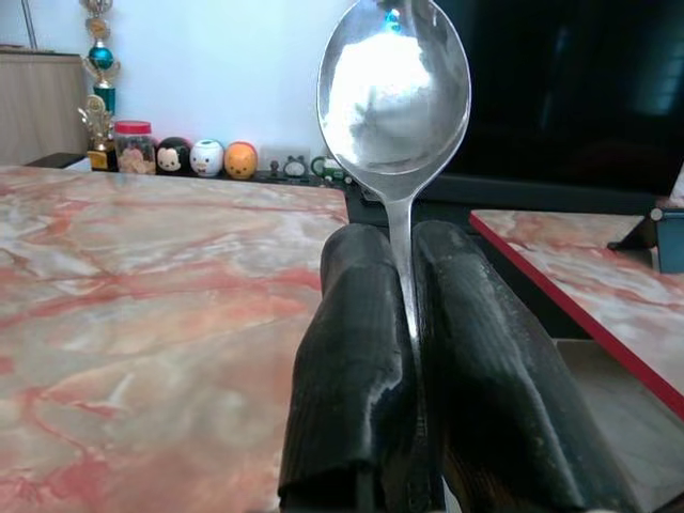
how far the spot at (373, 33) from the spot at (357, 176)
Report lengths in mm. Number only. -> 39
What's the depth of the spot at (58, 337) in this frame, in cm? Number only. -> 33.2
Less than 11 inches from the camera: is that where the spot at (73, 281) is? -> No.
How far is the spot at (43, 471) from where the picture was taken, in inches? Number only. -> 9.0
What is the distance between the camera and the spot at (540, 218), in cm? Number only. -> 74.4
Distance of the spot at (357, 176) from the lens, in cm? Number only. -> 11.4
